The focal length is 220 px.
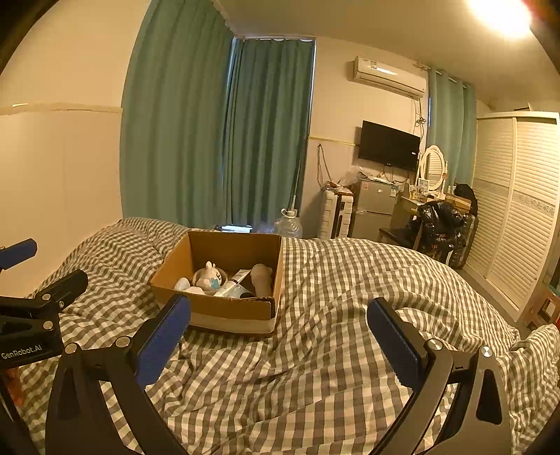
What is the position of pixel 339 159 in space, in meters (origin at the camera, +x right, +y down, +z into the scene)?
(0.656, -0.838, 2.219)

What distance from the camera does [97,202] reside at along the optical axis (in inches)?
26.77

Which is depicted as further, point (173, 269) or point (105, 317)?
point (173, 269)

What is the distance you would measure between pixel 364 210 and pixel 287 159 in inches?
40.24

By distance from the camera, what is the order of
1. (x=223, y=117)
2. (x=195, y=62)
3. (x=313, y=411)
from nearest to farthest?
(x=313, y=411) → (x=195, y=62) → (x=223, y=117)

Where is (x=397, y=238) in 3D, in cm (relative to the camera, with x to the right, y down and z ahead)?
(95.7, 3.0, 157.7)

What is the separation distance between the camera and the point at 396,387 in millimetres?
154

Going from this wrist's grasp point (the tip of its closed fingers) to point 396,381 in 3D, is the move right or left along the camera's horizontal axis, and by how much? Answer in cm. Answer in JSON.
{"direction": "right", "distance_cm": 12.0}

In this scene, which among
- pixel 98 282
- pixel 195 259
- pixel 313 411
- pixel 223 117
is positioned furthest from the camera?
pixel 223 117

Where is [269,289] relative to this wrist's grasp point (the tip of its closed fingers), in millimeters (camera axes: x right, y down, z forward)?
(-23, 76, 308)

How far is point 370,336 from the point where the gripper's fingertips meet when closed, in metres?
0.189

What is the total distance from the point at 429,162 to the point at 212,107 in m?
2.476

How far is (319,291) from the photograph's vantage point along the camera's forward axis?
0.425 metres

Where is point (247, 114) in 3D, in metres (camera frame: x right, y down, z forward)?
(-0.373, -1.389, 2.199)

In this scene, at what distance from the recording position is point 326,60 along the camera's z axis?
1.855m

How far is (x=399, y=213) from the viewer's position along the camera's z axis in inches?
80.74

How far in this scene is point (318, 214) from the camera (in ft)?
8.040

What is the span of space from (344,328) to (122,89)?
4.124 ft

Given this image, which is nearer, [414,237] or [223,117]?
[414,237]

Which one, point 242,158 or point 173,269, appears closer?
point 173,269

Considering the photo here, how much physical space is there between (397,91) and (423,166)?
37.15 inches

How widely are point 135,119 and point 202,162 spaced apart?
0.977 m

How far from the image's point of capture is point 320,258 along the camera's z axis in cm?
53.9

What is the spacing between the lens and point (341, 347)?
0.818 feet

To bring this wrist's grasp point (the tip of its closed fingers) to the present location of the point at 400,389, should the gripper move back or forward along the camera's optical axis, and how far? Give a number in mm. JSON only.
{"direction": "forward", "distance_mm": 20}

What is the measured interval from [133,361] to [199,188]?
1997 millimetres

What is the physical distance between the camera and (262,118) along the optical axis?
2.204 meters
